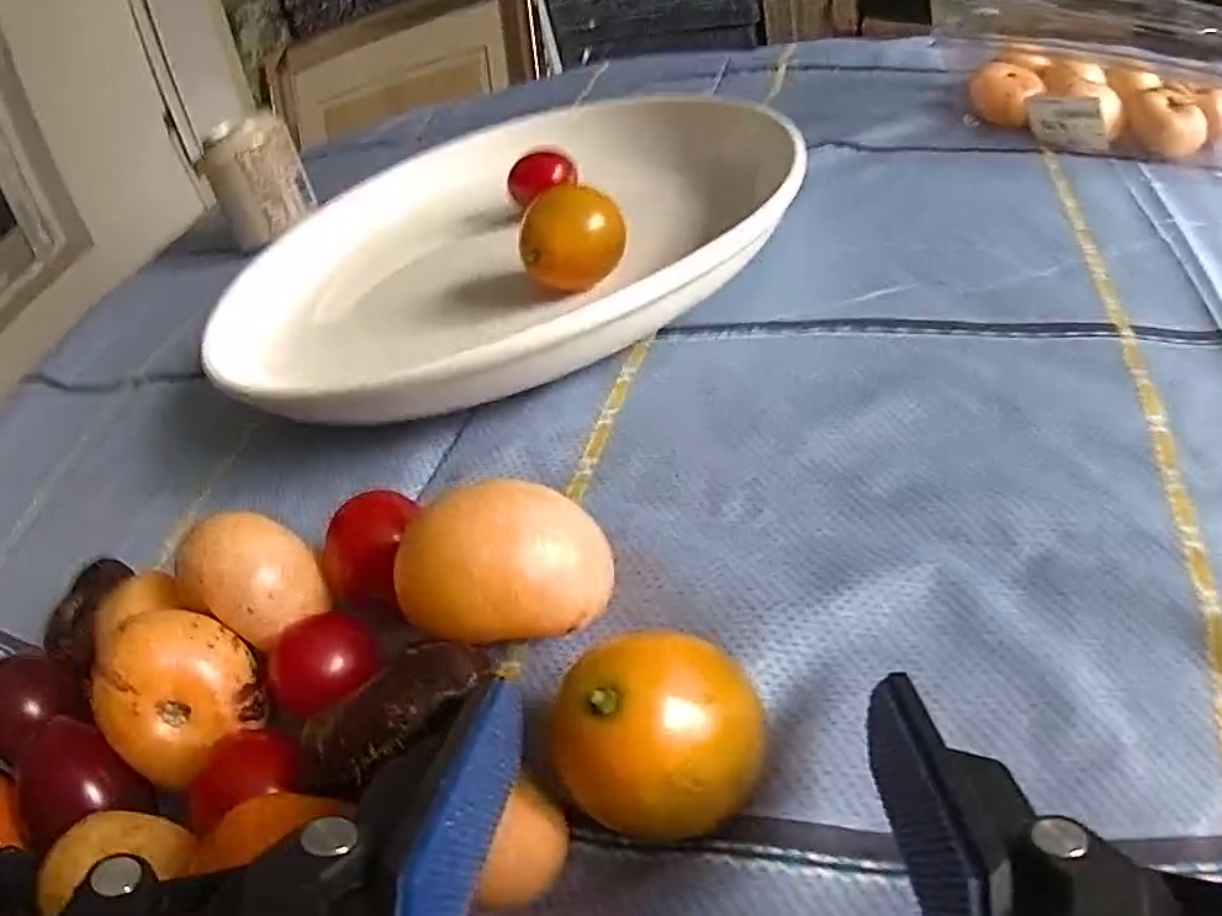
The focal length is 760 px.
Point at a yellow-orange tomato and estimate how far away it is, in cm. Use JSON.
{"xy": [576, 233], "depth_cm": 24.8}
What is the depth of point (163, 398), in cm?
31.5
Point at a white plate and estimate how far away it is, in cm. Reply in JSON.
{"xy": [397, 305], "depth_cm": 30.3}
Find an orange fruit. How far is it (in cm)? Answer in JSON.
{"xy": [657, 723], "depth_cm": 11.8}
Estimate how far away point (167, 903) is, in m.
0.06
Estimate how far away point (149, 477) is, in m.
0.27
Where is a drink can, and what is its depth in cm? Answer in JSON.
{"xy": [254, 165], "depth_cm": 40.3}
